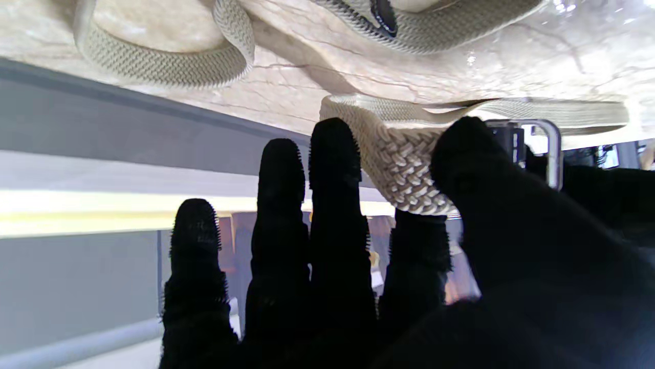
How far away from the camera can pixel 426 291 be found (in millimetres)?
102

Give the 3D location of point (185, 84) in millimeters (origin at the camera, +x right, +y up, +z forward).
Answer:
(-127, 89, 248)

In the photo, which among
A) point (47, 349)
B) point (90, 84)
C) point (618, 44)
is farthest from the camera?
point (90, 84)

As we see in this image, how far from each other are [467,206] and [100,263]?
0.305 metres

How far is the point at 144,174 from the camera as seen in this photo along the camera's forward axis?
0.292m

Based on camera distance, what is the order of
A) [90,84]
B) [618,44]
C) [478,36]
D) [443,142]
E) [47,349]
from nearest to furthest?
[443,142] < [478,36] < [47,349] < [618,44] < [90,84]

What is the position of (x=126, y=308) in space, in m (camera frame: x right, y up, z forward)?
(-0.184, -0.113, 0.254)

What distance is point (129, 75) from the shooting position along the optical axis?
0.734ft

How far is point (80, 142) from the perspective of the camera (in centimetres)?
26.1

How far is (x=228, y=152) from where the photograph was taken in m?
0.372

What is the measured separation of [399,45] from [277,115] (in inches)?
8.60

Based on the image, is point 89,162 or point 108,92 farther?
point 108,92

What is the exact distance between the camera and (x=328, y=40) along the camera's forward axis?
9.05 inches

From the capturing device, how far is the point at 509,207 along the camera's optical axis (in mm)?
63

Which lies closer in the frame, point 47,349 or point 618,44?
point 47,349

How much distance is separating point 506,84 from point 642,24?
4.47 inches

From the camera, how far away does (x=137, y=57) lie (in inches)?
9.17

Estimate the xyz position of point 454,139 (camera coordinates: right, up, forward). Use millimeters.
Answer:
(38, 13, 83)

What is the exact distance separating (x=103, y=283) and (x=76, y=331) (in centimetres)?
3.9

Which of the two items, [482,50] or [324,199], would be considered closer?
[324,199]

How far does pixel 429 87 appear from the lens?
32.2cm

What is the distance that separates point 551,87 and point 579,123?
0.412 feet

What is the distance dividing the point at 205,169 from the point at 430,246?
0.304 metres
